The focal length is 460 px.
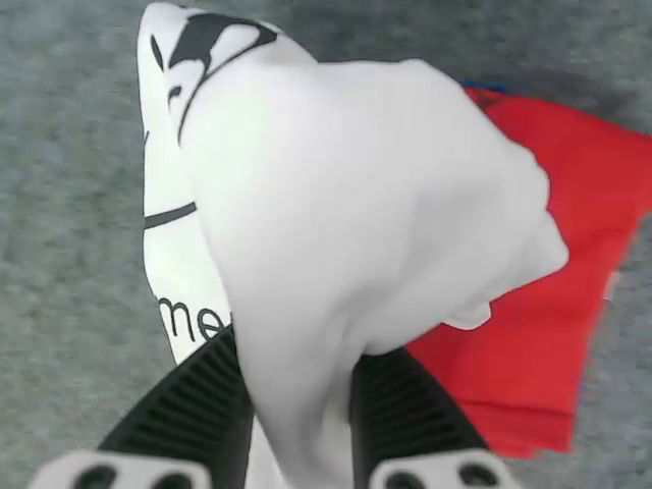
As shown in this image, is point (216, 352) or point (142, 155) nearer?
point (216, 352)

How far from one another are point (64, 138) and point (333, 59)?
143mm

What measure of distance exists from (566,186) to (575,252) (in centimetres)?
3.0

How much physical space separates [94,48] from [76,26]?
0.013 metres

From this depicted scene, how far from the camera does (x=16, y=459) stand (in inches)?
10.27

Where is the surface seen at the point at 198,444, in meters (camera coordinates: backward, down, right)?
(-0.083, 0.036, -0.025)

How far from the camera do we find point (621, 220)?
0.673 ft

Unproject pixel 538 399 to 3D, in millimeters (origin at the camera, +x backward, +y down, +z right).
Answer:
(-220, 74, 96)

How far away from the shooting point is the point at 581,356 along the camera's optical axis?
0.218m

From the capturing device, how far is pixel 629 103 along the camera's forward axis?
24.0 centimetres

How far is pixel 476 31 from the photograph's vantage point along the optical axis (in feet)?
0.762

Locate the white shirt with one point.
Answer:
(347,204)

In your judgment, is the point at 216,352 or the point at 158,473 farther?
the point at 216,352

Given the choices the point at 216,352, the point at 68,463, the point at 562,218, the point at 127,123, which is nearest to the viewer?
the point at 68,463

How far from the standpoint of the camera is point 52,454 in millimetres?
261

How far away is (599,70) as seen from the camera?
0.777 ft

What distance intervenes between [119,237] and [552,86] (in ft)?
0.783

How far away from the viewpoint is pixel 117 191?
0.785 feet

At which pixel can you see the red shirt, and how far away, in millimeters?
[550, 307], 213 millimeters
